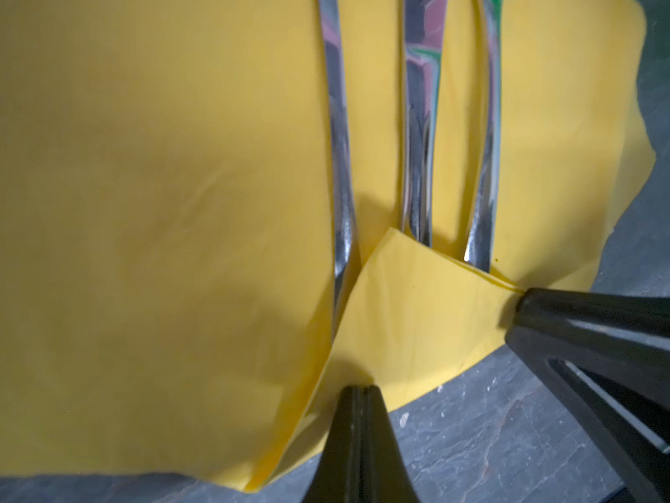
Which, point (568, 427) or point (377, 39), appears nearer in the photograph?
point (377, 39)

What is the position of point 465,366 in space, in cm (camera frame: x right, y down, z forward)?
(5.4, 4.4, 11.3)

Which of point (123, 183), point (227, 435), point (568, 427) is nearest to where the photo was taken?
point (123, 183)

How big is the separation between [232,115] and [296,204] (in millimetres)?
24

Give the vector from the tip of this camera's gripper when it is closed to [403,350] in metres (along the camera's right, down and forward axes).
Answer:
(0.017, -0.016, 0.003)

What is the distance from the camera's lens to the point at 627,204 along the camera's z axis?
125 mm

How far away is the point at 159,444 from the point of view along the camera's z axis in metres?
0.082

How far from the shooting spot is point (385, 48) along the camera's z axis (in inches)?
2.82

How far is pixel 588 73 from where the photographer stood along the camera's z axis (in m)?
0.094

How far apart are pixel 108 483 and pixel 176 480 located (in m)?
0.016

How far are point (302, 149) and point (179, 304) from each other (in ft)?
0.156

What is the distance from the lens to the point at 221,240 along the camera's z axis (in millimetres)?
73

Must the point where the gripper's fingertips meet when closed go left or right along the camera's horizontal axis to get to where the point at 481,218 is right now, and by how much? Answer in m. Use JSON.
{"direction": "right", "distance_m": 0.044}

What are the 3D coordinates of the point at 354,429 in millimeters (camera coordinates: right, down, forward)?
(6, 44, 75)

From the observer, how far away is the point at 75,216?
0.207 ft

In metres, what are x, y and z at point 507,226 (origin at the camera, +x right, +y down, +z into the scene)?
(0.066, -0.009, 0.102)

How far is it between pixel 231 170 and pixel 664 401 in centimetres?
13.8

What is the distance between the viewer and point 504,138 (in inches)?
3.58

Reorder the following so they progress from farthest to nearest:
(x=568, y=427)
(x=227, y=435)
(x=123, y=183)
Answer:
(x=568, y=427)
(x=227, y=435)
(x=123, y=183)

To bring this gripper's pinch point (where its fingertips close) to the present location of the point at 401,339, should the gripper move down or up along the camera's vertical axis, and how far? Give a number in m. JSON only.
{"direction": "up", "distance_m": 0.020}

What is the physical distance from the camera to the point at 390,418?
11.2 centimetres

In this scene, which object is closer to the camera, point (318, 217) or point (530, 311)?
point (318, 217)

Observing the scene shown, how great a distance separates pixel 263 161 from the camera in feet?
0.231

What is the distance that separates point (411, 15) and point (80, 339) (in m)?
0.108

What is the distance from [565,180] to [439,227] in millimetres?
60

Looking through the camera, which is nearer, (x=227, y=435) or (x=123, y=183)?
(x=123, y=183)

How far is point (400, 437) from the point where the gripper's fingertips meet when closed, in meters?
0.037
